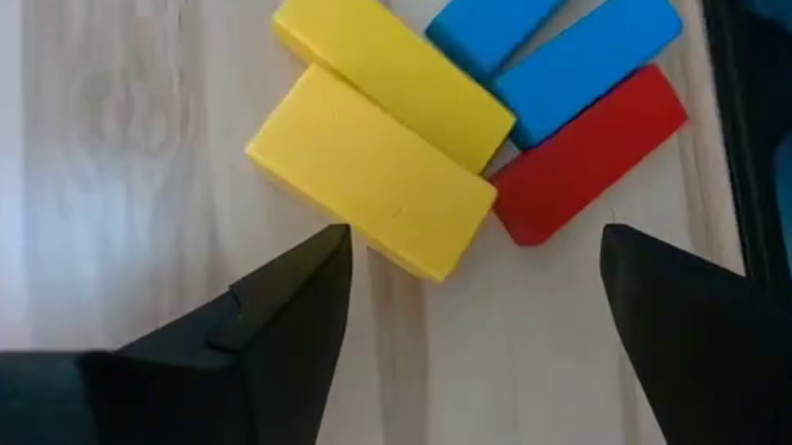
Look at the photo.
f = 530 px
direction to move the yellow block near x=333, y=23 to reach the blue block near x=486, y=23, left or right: right
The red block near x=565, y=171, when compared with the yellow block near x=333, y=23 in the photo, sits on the right.
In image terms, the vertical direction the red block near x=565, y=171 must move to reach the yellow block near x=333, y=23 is up.
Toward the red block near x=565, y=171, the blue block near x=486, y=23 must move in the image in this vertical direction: down.
